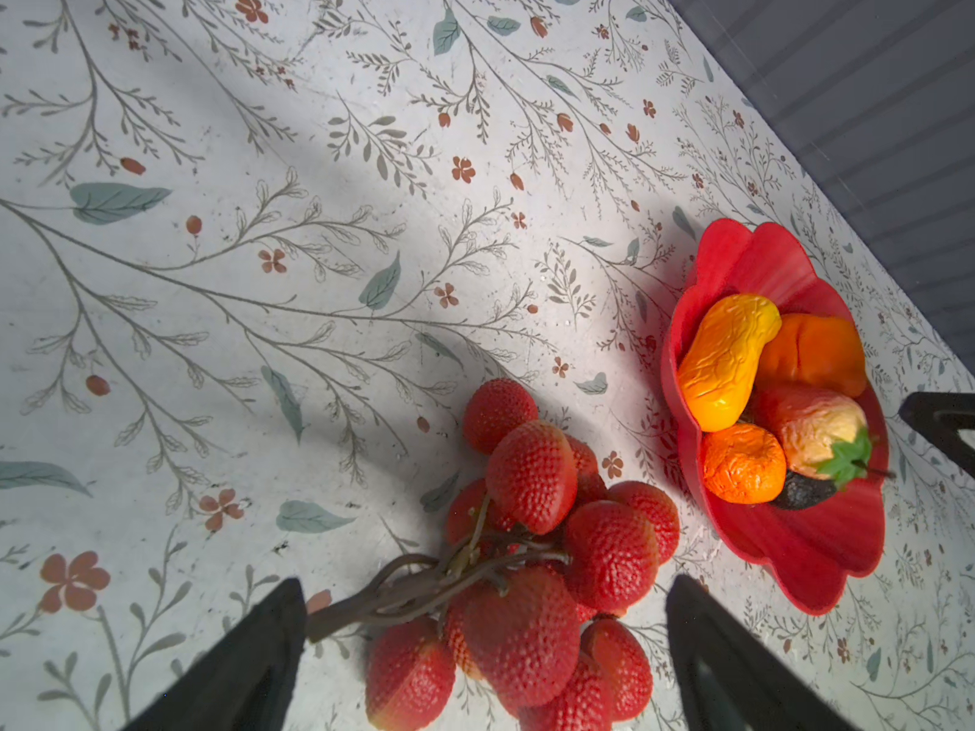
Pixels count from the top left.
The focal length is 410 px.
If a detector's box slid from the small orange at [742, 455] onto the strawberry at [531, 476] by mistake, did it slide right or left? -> left
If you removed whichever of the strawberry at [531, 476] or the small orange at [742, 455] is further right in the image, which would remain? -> the strawberry
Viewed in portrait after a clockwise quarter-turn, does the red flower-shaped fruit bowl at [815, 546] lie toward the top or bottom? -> bottom
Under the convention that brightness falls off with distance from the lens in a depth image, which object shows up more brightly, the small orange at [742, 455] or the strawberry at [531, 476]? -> the strawberry
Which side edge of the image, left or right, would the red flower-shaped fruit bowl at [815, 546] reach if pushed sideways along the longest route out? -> left
